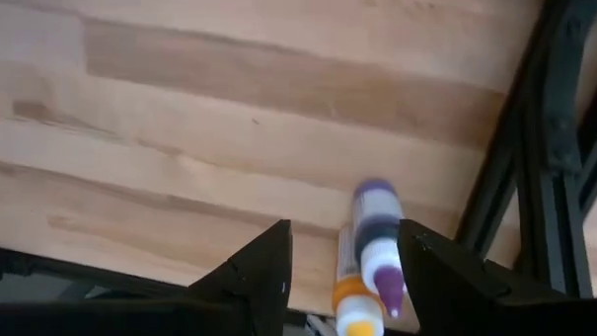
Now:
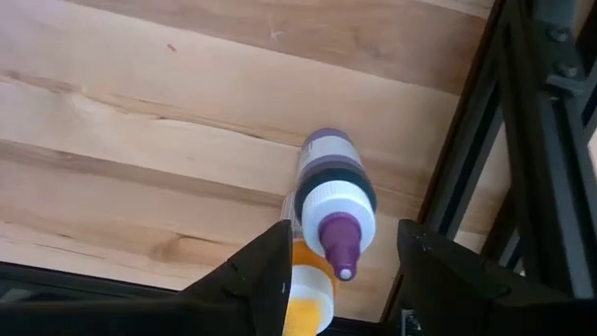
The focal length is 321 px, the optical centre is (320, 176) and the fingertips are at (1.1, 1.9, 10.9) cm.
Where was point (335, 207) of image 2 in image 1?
[386, 260]
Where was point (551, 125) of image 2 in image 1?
[550, 198]
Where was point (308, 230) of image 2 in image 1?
[366, 273]
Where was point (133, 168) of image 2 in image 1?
[222, 208]
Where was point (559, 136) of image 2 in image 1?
[556, 207]
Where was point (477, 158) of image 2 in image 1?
[498, 209]
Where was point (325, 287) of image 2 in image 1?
[377, 313]
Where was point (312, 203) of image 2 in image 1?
[368, 252]
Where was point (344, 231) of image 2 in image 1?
[393, 282]
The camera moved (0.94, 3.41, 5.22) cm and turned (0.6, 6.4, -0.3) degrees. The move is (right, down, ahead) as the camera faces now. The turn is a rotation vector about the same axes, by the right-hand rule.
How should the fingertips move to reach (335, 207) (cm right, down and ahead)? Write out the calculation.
In image 1: (386, 260)
Lens distortion: small
Corrected for the turn = (386, 260) rotated by (-0.6, -6.4, 0.3) degrees = (349, 262)
Parallax in y = 262 - 207 = 55 px
Pixels from centre = 262 - 176 = 86 px
Depth = (focal length × move down - pixels from centre × move ahead) / parallax = (321 × 3.41 - 86 × 5.22) / 55 = (1094.61 - 448.92) / 55 = 645.69 / 55 = 11.7 cm
Right of the camera = (x - centre x) × depth / focal length = (335 - 320) × 11.7 / 321 = 0.5 cm
Down from the camera = (y - centre y) × depth / focal length = (207 - 176) × 11.7 / 321 = 1.1 cm
From the fingertips = (right, down, depth) - fingertips = (0.5, 1.1, 11.7) - (1.1, 1.9, 10.9) = (-0.6, -0.8, 0.8) cm
Between the fingers? maybe
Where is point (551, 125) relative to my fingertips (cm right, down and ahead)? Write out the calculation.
In image 1: (550, 198)
Lens distortion: small
Corrected for the turn = (550, 198) rotated by (-0.6, -6.4, 0.3) degrees = (500, 201)
Parallax in y = 201 - 125 = 76 px
Pixels from centre = 201 - 176 = 25 px
Depth = (focal length × move down - pixels from centre × move ahead) / parallax = (321 × 3.41 - 25 × 5.22) / 76 = (1094.61 - 130.5) / 76 = 964.11 / 76 = 12.7 cm
Right of the camera ≈ 9.3 cm
Down from the camera ≈ -2.1 cm
From the fingertips = (right, down, depth) - fingertips = (9.3, -2.1, 12.7) - (1.1, 1.9, 10.9) = (8.2, -4.0, 1.8) cm
Between the fingers? no
